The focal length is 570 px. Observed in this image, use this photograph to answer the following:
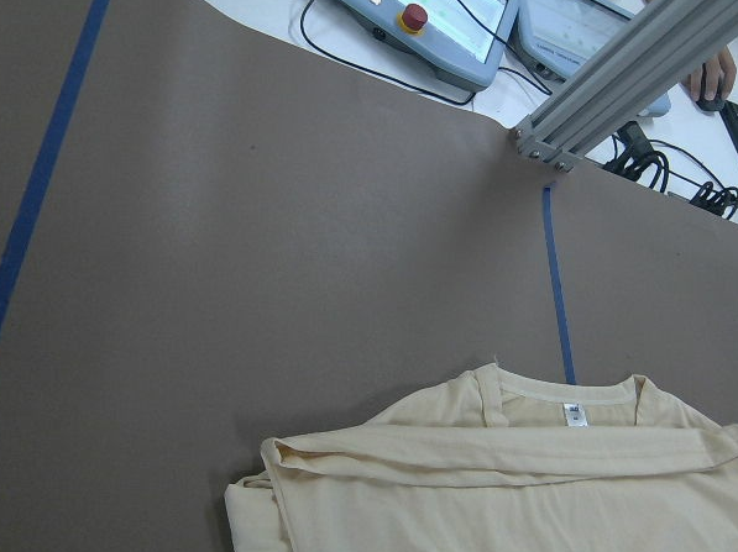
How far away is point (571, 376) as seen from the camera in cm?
46.5

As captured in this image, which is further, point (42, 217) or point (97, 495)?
point (42, 217)

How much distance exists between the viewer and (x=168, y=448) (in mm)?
306

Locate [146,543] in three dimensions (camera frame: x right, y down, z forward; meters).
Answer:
(-0.110, 0.133, 0.283)

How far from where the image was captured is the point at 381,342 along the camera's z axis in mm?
396

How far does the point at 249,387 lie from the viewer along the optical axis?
0.34 m

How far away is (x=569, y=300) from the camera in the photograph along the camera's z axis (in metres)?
0.50

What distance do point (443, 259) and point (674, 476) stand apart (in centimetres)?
26.4

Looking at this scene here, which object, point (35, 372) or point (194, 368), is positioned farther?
point (194, 368)

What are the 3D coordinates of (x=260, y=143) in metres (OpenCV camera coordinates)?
(-0.079, -0.096, 0.421)

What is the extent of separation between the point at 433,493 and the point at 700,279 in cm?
42.3

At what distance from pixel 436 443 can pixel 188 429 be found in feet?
0.52

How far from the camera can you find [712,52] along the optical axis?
1.436 ft

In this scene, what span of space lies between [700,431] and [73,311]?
1.665 feet

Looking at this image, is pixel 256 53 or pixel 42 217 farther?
pixel 256 53

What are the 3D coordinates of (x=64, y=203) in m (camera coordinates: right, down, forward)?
(-0.177, -0.042, 0.338)

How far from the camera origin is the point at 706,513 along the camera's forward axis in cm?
46.5

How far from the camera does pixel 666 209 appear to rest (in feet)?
2.10

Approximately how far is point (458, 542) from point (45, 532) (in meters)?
0.23

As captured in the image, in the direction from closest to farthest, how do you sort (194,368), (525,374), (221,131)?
(194,368) < (221,131) < (525,374)

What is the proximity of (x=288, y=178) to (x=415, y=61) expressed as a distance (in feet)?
1.20

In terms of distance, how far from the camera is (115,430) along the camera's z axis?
29.9 cm

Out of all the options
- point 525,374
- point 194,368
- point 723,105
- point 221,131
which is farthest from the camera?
point 723,105
